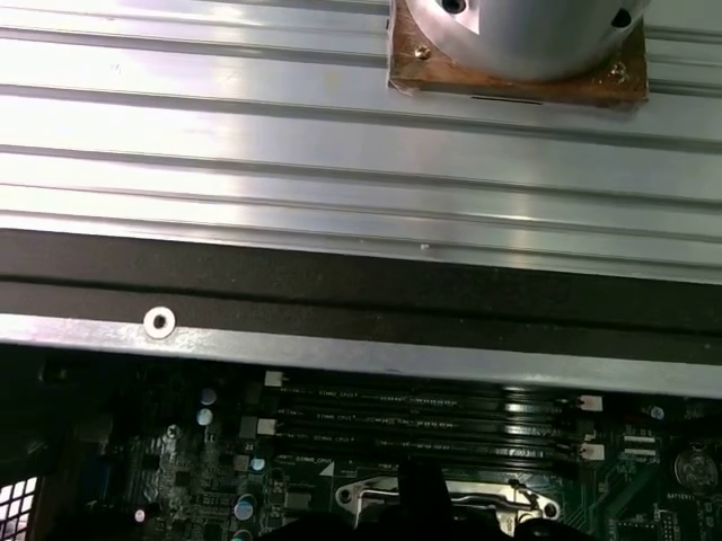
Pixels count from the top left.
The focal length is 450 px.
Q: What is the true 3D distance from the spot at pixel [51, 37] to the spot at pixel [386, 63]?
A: Roughly 20.9 centimeters.
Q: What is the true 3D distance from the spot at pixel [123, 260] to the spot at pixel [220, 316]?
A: Roughly 1.9 centimeters.
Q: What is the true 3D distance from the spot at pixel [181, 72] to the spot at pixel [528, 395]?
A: Roughly 27.0 centimeters.
